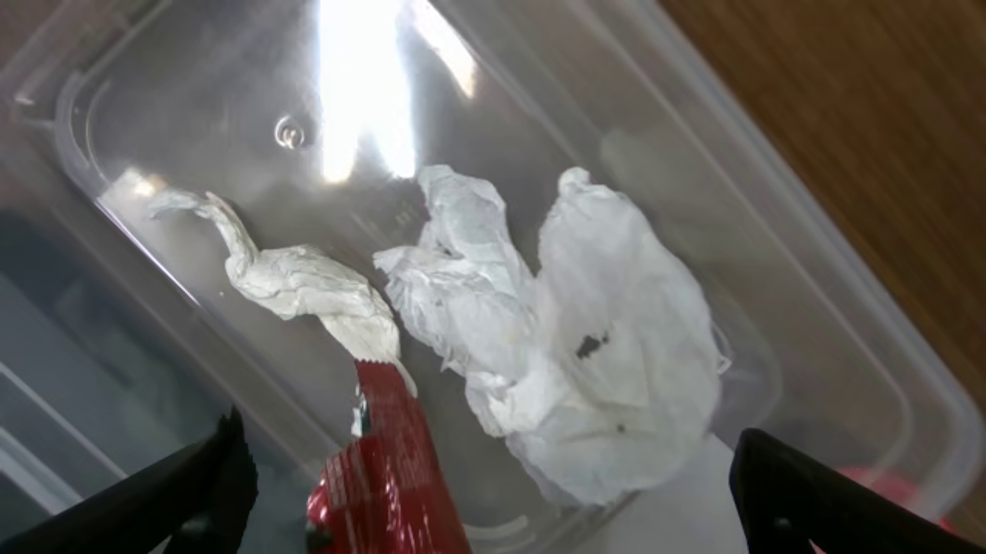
### Would the gripper have to move left or right to meet the red snack wrapper located at (381, 510)?
Left.

### Estimate the vertical offset, in the gripper's frame, from the end-effector axis to the red snack wrapper located at (381, 510). No need to be exact. Spell it out.
Two inches down.

### Guess how far the red snack wrapper located at (381, 510) is from the lens. No need to be exact. Spell it out.
Six inches.

